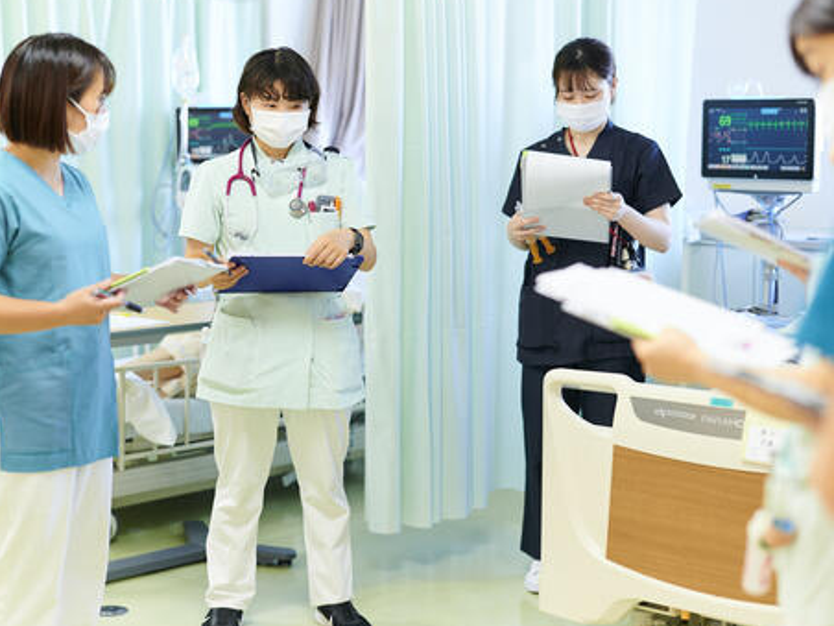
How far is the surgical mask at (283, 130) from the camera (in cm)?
389.0
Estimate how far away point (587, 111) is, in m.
4.241
